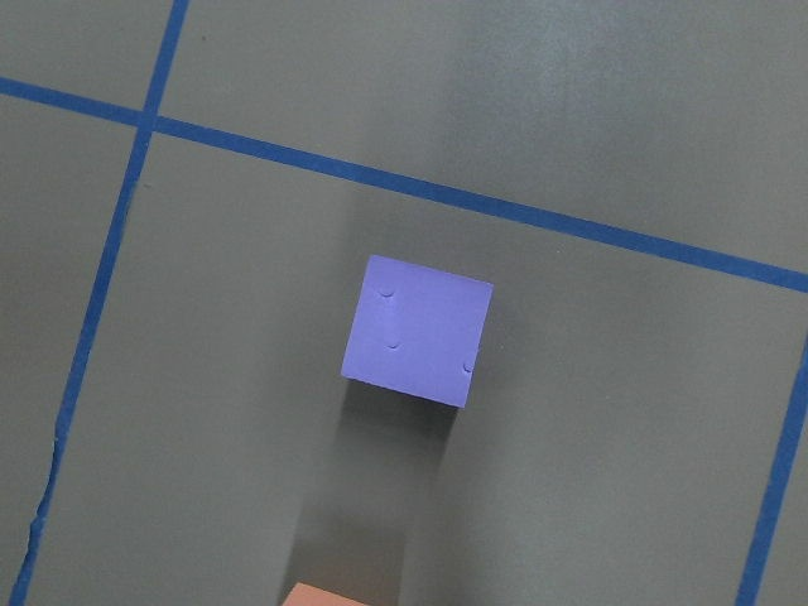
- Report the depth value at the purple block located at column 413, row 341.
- It's roughly 27.5 centimeters from the lens.
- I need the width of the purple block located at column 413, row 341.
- I'd say 6.0 centimeters.
